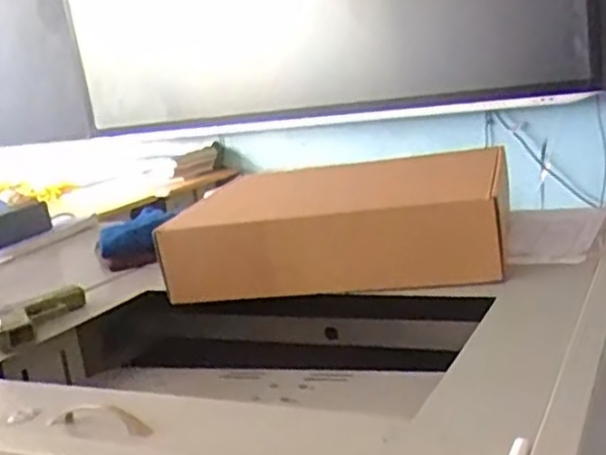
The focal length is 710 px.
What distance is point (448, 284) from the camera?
656 millimetres

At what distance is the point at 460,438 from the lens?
0.420 metres

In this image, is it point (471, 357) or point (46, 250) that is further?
point (46, 250)

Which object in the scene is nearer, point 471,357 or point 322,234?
point 471,357

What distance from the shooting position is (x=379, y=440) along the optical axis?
0.409m

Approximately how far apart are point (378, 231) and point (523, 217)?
227 mm

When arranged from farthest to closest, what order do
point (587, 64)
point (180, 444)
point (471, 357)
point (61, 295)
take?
point (587, 64), point (61, 295), point (471, 357), point (180, 444)

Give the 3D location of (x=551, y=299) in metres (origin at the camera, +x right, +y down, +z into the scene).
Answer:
(0.229, 0.066, 0.641)

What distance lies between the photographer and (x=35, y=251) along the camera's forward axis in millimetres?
1126

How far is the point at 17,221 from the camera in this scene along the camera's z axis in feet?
3.477

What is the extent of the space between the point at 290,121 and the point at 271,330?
1482mm

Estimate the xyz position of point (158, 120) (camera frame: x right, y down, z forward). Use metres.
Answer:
(-0.473, -0.354, 2.368)

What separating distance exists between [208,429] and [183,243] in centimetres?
29.4

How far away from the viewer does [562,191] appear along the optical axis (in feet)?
6.081

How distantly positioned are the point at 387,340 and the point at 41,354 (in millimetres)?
366

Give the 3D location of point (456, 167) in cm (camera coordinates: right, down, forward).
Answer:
(18.2, -7.2, 83.4)

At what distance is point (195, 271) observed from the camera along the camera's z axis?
72.4cm

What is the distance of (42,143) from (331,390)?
225.9 centimetres

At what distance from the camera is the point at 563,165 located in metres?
1.816

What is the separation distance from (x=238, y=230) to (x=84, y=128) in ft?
6.287

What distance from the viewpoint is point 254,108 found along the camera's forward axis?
7.407 ft

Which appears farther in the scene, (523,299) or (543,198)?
(543,198)

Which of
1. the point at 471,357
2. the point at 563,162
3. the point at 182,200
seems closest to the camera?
the point at 471,357
